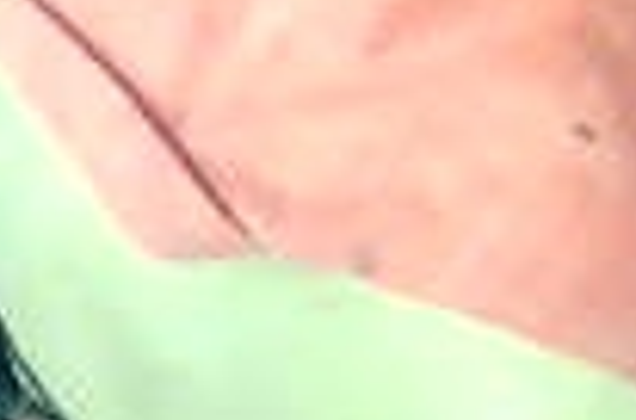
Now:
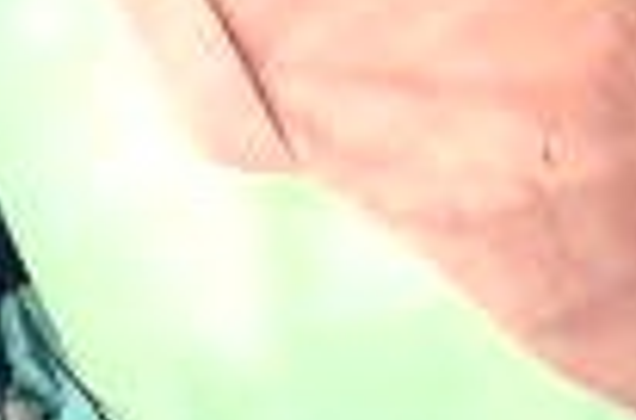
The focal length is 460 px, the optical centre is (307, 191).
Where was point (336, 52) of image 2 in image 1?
[141, 146]
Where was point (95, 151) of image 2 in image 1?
[14, 215]
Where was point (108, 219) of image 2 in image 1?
[35, 272]
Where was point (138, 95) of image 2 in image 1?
[30, 172]
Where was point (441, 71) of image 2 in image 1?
[214, 164]
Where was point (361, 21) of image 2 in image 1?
[151, 119]
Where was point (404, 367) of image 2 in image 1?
[259, 412]
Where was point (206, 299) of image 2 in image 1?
[113, 344]
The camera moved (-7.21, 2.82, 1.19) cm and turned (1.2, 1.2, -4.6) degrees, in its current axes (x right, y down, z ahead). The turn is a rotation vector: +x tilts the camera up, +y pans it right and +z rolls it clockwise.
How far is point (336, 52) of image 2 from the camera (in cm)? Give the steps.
In image 1: (141, 146)
Lens distortion: small
Corrected for the turn = (141, 146) rotated by (-1.2, -1.2, 4.6) degrees = (134, 142)
Disparity in x = 134 − 336 = -202 px
Pixels from centre = 134 − 307 = -173 px
Depth = (focal length × move right − pixels from centre × move ahead) / disparity = (460 × (-7.21) − (-173) × 1.19) / (-202) = (-3316.6 − (-205.87)) / (-202) = -3110.73 / (-202) = 15.4 cm
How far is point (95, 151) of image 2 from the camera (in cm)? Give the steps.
In image 1: (14, 215)
Lens distortion: too large to triangulate
Estimated depth ≈ 24.8 cm
